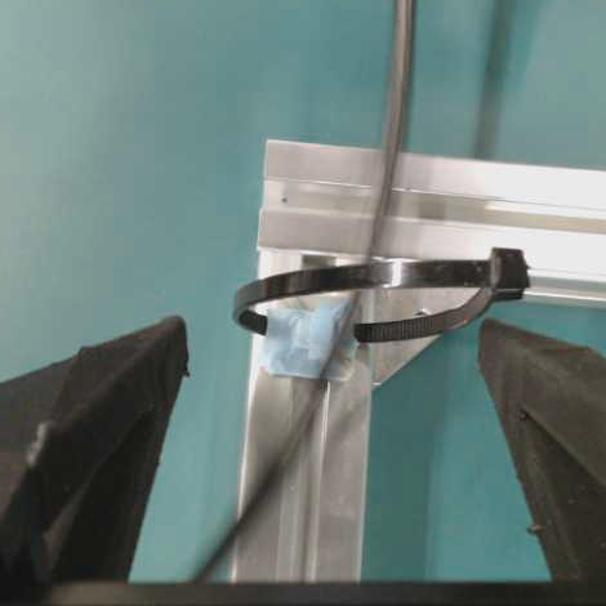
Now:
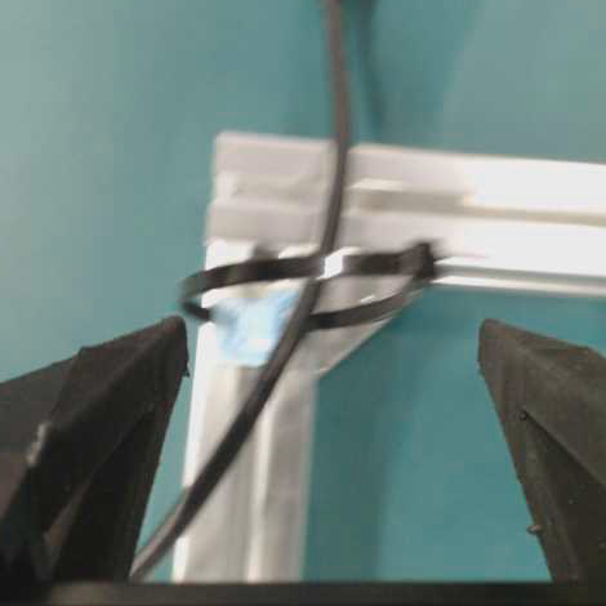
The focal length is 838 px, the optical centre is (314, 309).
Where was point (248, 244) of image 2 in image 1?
[298, 254]
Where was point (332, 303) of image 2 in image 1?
[379, 314]
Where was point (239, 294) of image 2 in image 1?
[293, 305]
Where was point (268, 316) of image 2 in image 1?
[323, 327]
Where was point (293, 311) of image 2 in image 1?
[344, 322]
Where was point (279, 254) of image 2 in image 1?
[333, 264]
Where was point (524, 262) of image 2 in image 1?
[579, 271]
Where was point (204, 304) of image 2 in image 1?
[258, 316]
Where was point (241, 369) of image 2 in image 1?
[294, 380]
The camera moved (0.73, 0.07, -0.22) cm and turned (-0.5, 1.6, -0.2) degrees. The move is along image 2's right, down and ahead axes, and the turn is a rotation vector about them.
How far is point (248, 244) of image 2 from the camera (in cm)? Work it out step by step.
Match in image 1: (298, 254)
Lens distortion: small
Without the rotation = (298, 254) rotated by (0.5, -1.6, 0.2) degrees = (275, 247)
Disparity in x = 275 - 248 = 27 px
Pixels from centre = 275 - 314 = -39 px
Depth = (focal length * move right - pixels from centre * move ahead) / disparity = (838 * 0.73 - (-39) * (-0.22)) / 27 = (611.74 - 8.58) / 27 = 603.16 / 27 = 22.3 cm
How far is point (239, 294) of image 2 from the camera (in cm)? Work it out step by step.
Match in image 1: (293, 305)
Lens distortion: small
Without the rotation = (293, 305) rotated by (0.5, -1.6, 0.2) degrees = (270, 298)
Disparity in x = 270 - 239 = 31 px
Pixels from centre = 270 - 314 = -44 px
Depth = (focal length * move right - pixels from centre * move ahead) / disparity = (838 * 0.73 - (-44) * (-0.22)) / 31 = (611.74 - 9.68) / 31 = 602.06 / 31 = 19.4 cm
